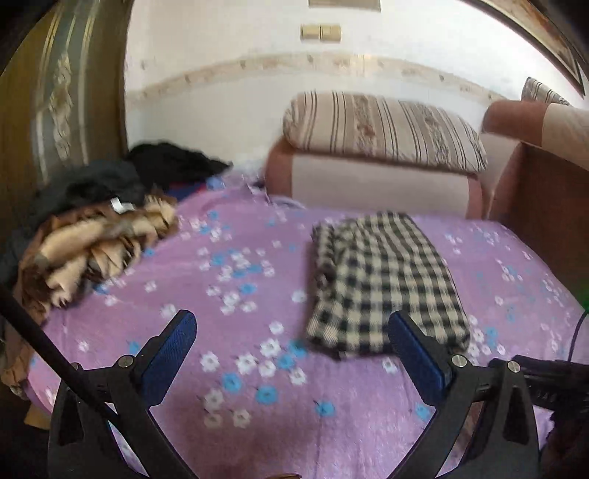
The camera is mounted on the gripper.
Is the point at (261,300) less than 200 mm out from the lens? no
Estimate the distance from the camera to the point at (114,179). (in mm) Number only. 370
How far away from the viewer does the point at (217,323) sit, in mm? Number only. 289
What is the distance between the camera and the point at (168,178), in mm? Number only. 683
